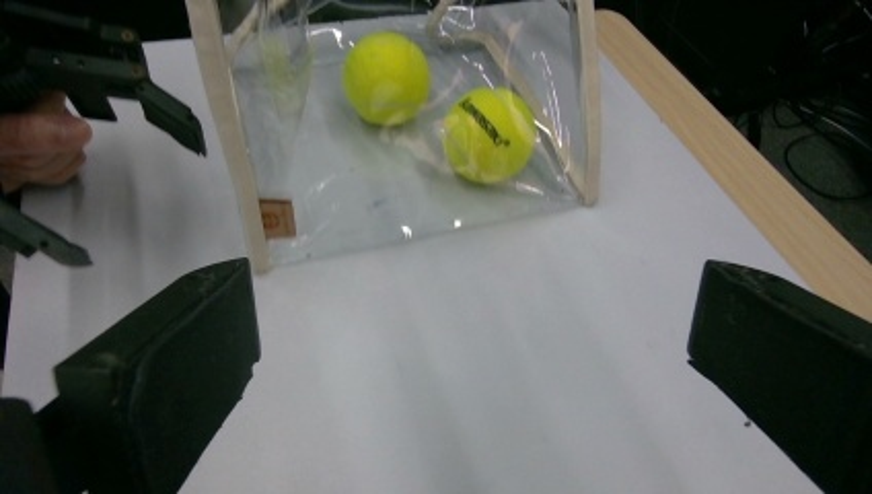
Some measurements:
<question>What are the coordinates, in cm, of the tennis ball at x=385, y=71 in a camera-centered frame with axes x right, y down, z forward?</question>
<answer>-3.7, -13.0, 33.3</answer>
